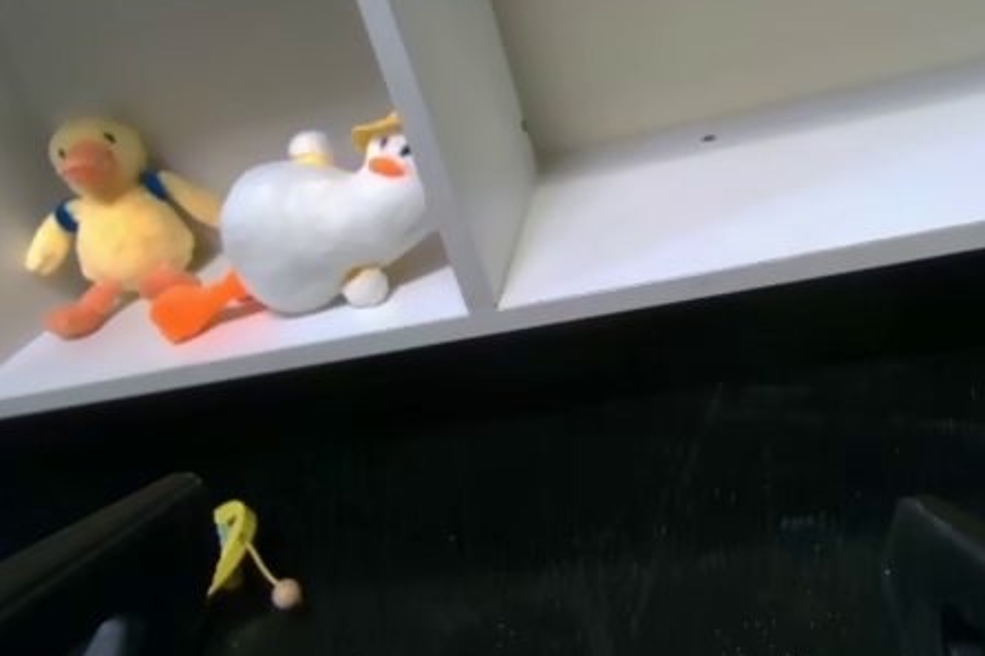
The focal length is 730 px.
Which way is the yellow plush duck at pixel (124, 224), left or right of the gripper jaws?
Left
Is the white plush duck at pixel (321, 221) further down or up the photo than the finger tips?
Up
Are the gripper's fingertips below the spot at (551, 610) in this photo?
No
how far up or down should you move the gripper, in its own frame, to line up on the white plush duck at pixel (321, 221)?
Down 6.6cm
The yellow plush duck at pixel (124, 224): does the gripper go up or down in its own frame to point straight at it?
Down
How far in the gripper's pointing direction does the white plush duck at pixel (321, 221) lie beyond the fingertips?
~23.6cm
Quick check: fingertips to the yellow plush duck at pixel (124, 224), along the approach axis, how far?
~31.6cm
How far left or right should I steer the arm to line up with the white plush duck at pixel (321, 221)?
Left 11.7cm
